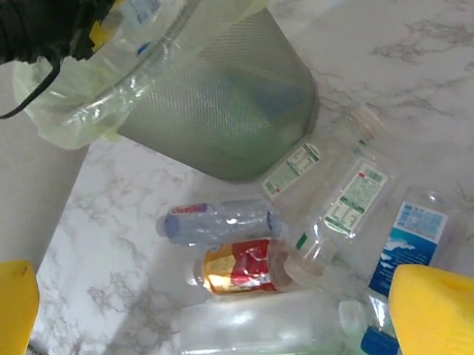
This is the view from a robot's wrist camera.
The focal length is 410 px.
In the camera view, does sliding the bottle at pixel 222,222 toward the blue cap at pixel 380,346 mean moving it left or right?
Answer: Right.
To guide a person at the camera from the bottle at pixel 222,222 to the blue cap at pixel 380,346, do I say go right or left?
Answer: Right.
